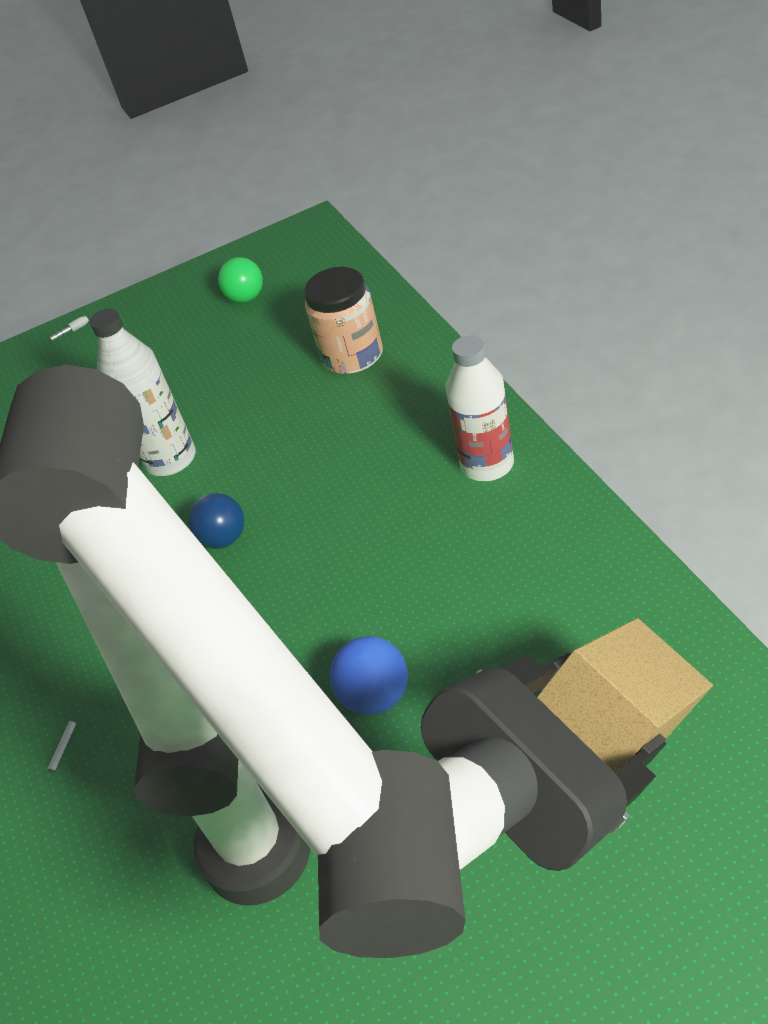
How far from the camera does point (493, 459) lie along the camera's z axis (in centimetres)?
105.6

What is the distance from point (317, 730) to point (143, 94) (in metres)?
3.192

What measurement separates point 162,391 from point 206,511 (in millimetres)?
154

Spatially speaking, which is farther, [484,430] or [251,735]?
[484,430]

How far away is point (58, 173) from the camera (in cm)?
314.6

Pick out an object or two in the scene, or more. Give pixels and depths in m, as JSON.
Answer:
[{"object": "jar", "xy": [343, 320], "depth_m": 1.169}]

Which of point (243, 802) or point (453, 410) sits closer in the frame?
point (243, 802)

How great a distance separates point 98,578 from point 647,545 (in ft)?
2.010

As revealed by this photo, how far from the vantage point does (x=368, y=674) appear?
871 millimetres

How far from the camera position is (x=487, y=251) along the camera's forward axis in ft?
8.104

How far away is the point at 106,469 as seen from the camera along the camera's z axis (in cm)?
49.3

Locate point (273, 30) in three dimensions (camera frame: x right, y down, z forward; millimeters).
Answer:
(-373, -1625, 3557)

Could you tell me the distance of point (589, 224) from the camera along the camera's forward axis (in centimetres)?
246.6

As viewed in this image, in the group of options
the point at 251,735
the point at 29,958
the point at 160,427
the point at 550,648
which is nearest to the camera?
the point at 251,735

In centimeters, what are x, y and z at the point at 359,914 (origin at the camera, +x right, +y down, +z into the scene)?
(-1.1, 17.7, 46.4)

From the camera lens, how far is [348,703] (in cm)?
88.3

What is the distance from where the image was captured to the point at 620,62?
2.960m

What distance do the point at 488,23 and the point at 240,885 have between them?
3.104 metres
